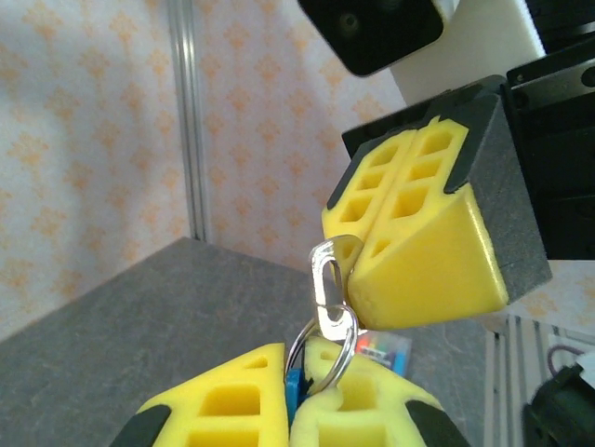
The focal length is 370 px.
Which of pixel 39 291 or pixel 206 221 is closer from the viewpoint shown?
pixel 39 291

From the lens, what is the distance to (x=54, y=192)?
623 millimetres

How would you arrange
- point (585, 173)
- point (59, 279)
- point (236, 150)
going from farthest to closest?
point (236, 150)
point (59, 279)
point (585, 173)

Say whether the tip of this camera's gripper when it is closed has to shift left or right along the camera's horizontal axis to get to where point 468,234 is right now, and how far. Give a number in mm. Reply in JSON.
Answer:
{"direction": "right", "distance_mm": 40}

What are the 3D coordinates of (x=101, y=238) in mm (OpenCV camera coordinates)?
(-382, 29, 727)

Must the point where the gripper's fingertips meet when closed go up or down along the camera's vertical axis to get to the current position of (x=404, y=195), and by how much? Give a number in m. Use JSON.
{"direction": "up", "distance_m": 0.043}

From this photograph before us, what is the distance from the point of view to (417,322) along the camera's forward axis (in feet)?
0.299

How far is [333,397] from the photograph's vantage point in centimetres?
7.0

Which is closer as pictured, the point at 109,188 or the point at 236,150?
the point at 109,188

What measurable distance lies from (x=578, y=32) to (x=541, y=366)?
0.588m

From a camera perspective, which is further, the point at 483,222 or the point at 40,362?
the point at 40,362

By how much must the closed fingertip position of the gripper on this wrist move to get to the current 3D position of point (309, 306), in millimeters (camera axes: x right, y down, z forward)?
(29, 121, 599)

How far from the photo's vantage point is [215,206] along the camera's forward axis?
0.933 m

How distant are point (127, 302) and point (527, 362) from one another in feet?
2.294

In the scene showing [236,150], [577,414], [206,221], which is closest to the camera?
[577,414]

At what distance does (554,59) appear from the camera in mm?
113

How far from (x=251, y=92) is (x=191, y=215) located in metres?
0.354

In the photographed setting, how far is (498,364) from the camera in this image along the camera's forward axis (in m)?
0.579

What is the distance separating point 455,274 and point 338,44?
0.307 feet

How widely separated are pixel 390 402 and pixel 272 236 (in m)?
0.823

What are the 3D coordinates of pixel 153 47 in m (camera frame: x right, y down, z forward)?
(-0.282, -0.359, 0.735)

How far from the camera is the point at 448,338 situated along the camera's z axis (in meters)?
0.624

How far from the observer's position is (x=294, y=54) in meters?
0.696

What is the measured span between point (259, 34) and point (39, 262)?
22.82 inches

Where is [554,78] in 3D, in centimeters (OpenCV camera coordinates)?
(8.0, -4.5, 11.1)

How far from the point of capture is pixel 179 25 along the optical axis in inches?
29.75

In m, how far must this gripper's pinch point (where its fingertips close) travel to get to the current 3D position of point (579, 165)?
0.104
